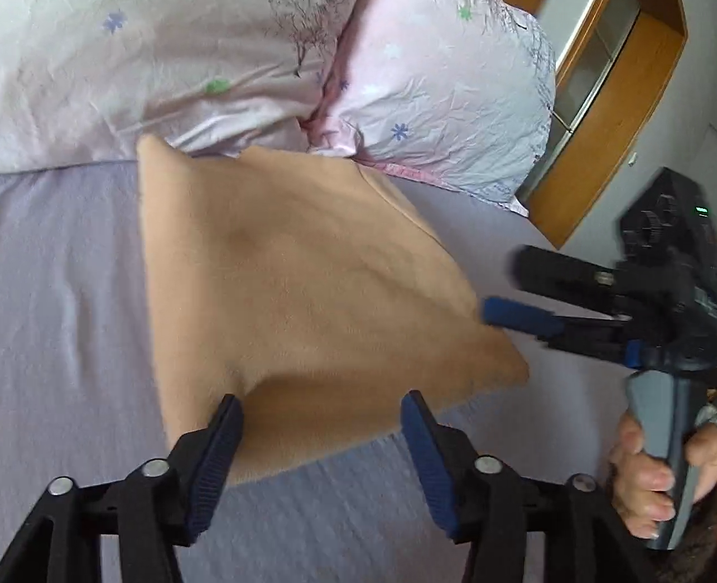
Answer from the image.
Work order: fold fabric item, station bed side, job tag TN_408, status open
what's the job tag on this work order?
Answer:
The job tag is TN_408.
How far does the camera sit from the pillows near (156, 49)?
Answer:
~18.9 cm
the folded tan cloth near (302, 307) further than 10 cm from cam
Answer:
yes
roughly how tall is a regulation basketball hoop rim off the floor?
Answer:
About 3.05 m (10 ft)
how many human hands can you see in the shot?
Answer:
There is one hand visible, at the right edge.
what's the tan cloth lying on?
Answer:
The greyish-purple bedsheet
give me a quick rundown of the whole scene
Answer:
A tan piece of fabric is laid out on a bed with a greyish-purple sheet, with patterned pillows behind it. Black gripper fingers with blue pads come in from the bottom, and a hand on the right holds another black device with blue-tipped fingers. Part of a wooden-framed piece of furniture shows in the upper right.
